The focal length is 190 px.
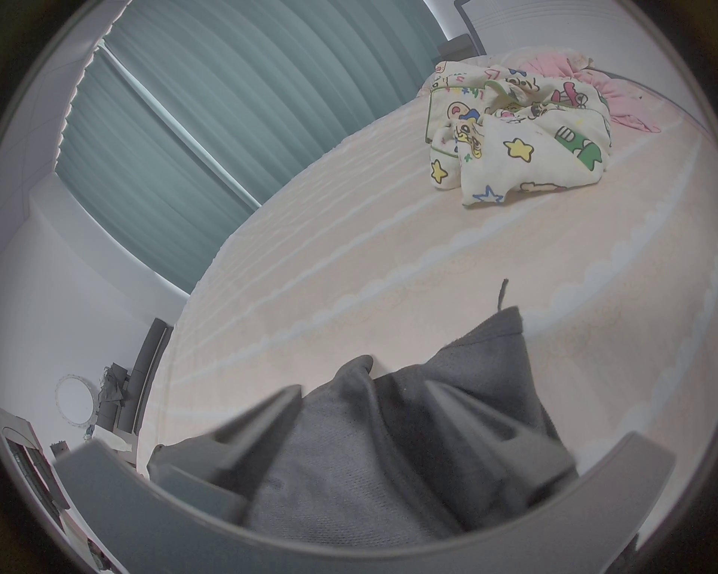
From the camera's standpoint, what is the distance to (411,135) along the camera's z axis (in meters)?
0.35

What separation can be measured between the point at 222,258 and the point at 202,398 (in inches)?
30.83

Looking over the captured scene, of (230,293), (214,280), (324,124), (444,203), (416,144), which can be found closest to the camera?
(444,203)

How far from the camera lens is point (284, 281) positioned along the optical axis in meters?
0.27

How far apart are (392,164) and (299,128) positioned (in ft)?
3.91

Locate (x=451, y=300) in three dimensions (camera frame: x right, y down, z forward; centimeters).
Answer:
(6.0, 0.9, 11.7)

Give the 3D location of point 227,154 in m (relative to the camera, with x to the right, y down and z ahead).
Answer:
(-0.924, -0.936, 1.037)

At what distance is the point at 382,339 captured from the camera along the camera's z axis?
0.13 metres

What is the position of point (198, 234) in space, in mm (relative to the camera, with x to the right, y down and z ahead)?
(-1472, -482, 1435)

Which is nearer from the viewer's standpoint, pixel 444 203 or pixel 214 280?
pixel 444 203

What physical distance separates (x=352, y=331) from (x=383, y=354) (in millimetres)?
34

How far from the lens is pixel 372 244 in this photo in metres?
0.20

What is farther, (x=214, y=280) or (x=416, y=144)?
(x=214, y=280)

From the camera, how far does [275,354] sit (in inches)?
7.32

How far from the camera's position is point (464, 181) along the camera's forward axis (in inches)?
5.10

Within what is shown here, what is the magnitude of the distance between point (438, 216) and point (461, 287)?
0.08 meters

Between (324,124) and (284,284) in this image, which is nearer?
(284,284)

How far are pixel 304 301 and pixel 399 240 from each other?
0.390 ft

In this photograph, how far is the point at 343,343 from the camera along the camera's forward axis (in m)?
0.15

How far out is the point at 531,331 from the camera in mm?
80

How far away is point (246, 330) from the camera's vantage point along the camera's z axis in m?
0.25

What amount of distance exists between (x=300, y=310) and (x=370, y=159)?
36.9 cm

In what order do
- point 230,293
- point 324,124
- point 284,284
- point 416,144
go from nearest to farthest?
point 284,284
point 416,144
point 230,293
point 324,124
